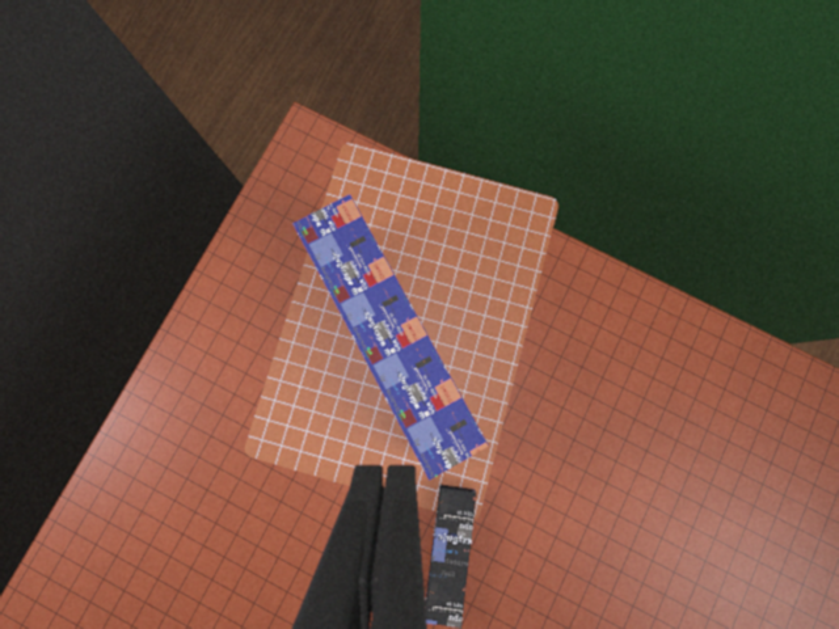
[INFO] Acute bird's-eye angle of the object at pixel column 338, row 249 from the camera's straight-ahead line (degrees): 32 deg
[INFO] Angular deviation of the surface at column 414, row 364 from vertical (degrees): 90 deg
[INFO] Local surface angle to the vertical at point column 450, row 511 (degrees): 90 deg
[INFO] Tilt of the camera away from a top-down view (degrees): 8 deg
